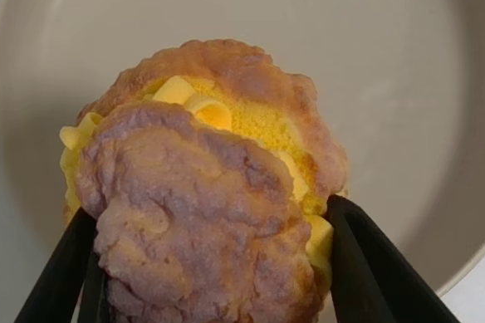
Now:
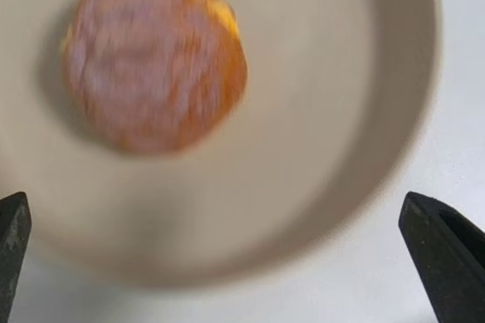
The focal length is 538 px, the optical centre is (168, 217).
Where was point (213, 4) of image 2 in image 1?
moved
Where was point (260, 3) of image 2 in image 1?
[346, 43]
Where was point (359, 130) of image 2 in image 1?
[445, 188]
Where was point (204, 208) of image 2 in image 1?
hidden
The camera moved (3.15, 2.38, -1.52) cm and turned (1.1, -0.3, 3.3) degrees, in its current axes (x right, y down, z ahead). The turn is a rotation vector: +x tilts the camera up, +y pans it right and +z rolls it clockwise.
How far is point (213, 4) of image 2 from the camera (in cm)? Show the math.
Match in image 1: it moved, so can't triangulate
Depth by eye ≈ 21.5 cm
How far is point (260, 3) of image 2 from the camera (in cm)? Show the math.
Match in image 1: (346, 43)
Lens distortion: small
With the camera's turn undone = (346, 43) rotated by (-1.1, 0.3, -3.3) degrees = (338, 44)
Shift in x = 338 − 260 = 78 px
Pixels from centre = 338 − 168 = 170 px
Depth = (focal length × move right − pixels from centre × move ahead) / shift = (538 × 3.15 − 170 × (-1.52)) / 78 = (1694.7 − (-258.4)) / 78 = 1953.1 / 78 = 25.0 cm
